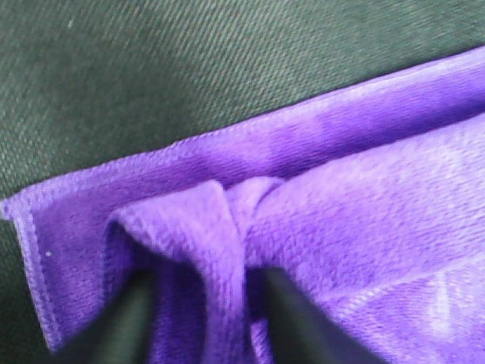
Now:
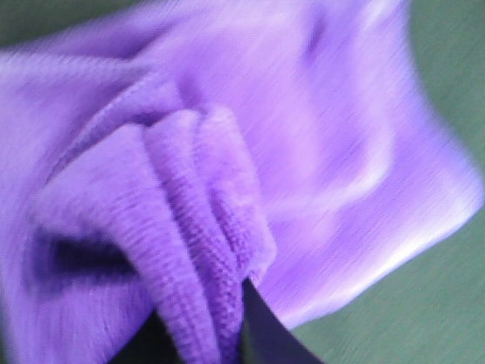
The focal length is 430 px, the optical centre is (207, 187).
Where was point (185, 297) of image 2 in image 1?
moved
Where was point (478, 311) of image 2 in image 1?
out of view
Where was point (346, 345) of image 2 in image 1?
out of view
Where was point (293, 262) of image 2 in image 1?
out of view
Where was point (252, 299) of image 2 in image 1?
on the gripper
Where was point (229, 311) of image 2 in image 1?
moved
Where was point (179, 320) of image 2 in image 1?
moved
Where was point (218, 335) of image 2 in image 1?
moved
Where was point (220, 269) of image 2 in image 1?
moved
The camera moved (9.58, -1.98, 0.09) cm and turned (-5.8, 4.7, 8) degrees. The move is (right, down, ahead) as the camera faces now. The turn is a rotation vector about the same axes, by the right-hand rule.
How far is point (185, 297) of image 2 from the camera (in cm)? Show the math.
Same point in image 1: it moved, so can't triangulate
Depth by eye: about 8.1 cm
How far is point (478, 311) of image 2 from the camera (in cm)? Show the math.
Same point in image 1: out of view, so can't triangulate
Depth by eye: about 23.1 cm
